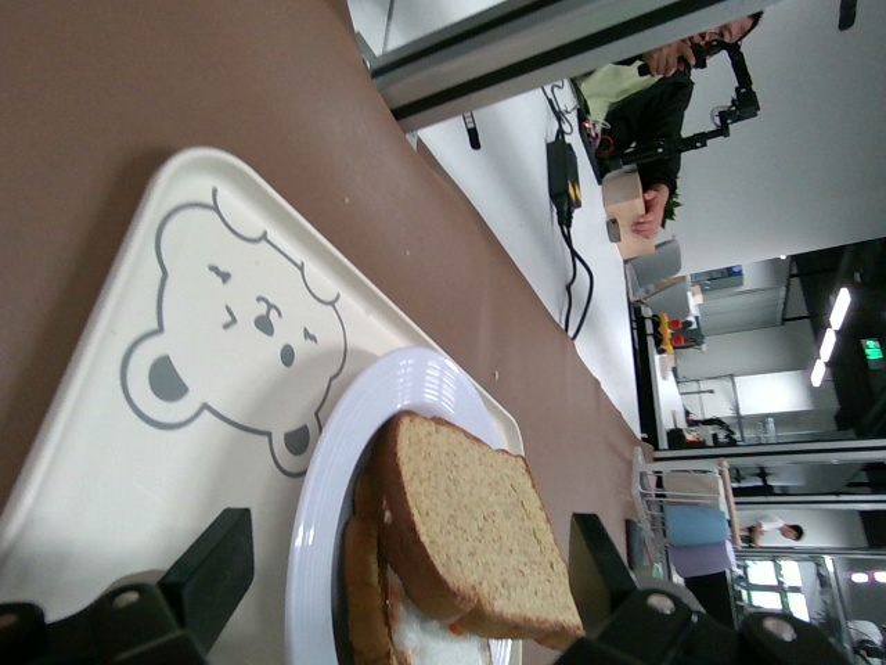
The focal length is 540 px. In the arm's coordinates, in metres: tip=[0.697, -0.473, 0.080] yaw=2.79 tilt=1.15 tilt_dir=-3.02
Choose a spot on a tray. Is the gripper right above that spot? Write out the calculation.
Tray: pixel (231, 329)
Where the gripper would land: (219, 542)
Offset right in the picture ~ -0.007 m (measured in the arm's xy plane; from this camera angle, the point appears right of the landing spot)
Offset up in the picture ~ 0.083 m
Picture right, in the arm's axes = (cos(yaw), sin(yaw)) = (cos(2.79), sin(2.79)) = (-0.939, 0.344)
Picture up, in the arm's axes = (-sin(yaw), cos(yaw)) = (-0.344, -0.939)
Move = offset right * picture right + offset up * picture up = -0.007 * (-0.939, 0.344) + 0.083 * (-0.344, -0.939) = (-0.022, -0.080) m
Target = tip + move = (0.697, -0.473) + (-0.022, -0.080) = (0.675, -0.553) m
Distance to move = sqrt((-0.022)**2 + (-0.080)**2) = 0.083 m
Lined up (within 0.02 m)? 0.083 >= 0.02, so no
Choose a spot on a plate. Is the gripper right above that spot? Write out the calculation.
Plate: pixel (420, 380)
Where the gripper would land: (219, 542)
Offset right in the picture ~ 0.097 m
Offset up in the picture ~ 0.081 m
Picture right, in the arm's axes = (cos(yaw), sin(yaw)) = (cos(2.79), sin(2.79)) = (-0.939, 0.344)
Picture up, in the arm's axes = (-sin(yaw), cos(yaw)) = (-0.344, -0.939)
Move = offset right * picture right + offset up * picture up = 0.097 * (-0.939, 0.344) + 0.081 * (-0.344, -0.939) = (-0.119, -0.043) m
Target = tip + move = (0.697, -0.473) + (-0.119, -0.043) = (0.578, -0.516) m
Distance to move = sqrt((-0.119)**2 + (-0.043)**2) = 0.127 m
Lined up (within 0.02 m)? 0.127 >= 0.02, so no
